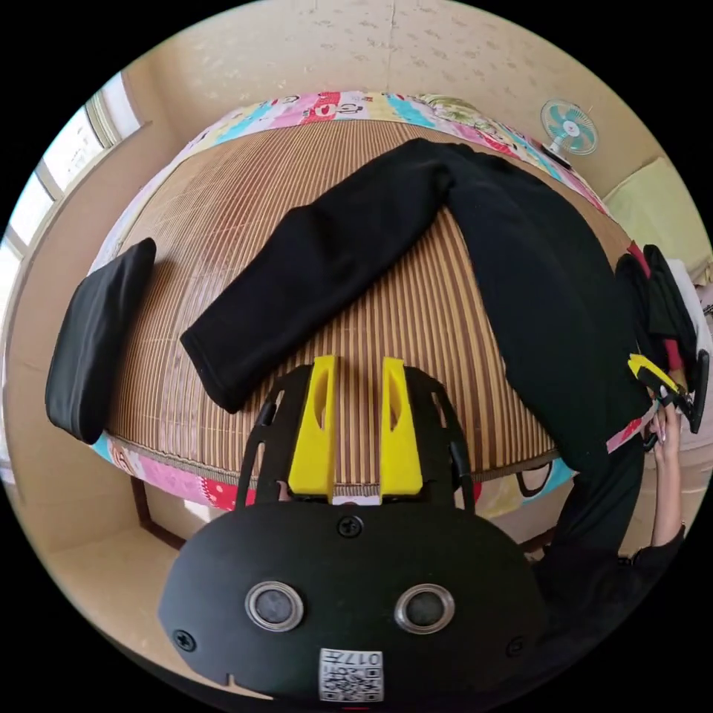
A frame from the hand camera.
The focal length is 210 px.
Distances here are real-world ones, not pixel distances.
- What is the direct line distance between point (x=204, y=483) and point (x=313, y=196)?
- about 429 millimeters
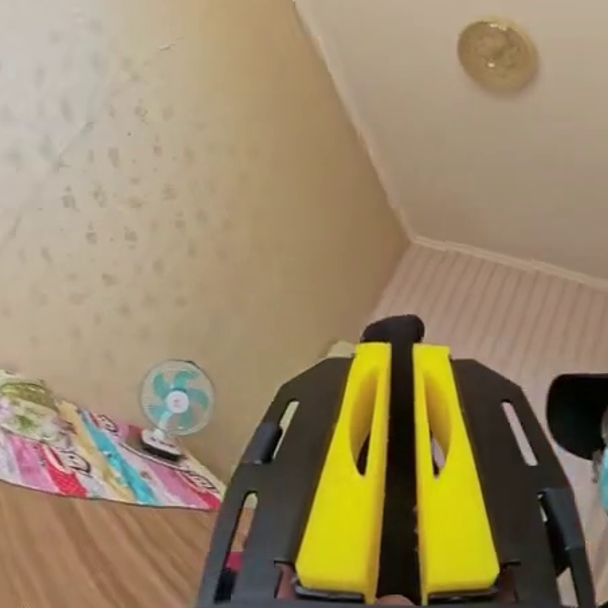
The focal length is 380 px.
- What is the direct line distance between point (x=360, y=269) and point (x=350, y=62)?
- about 1813 millimeters
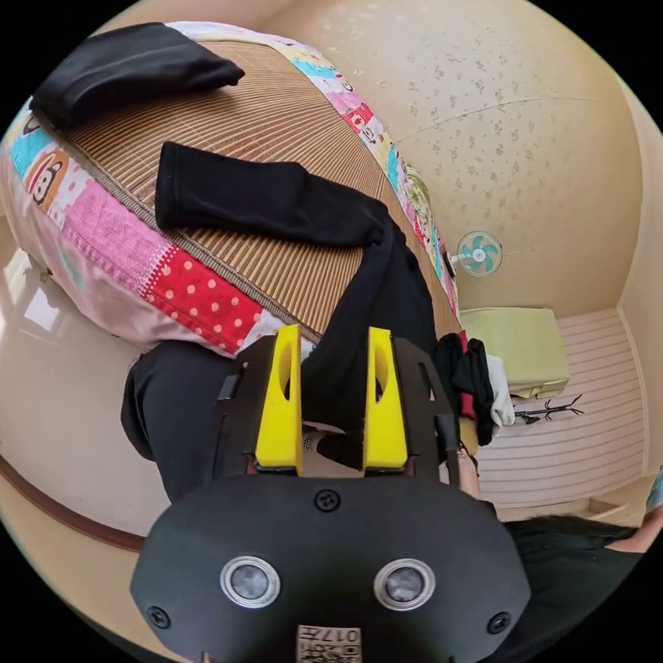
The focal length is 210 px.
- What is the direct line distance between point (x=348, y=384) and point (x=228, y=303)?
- about 208 millimeters
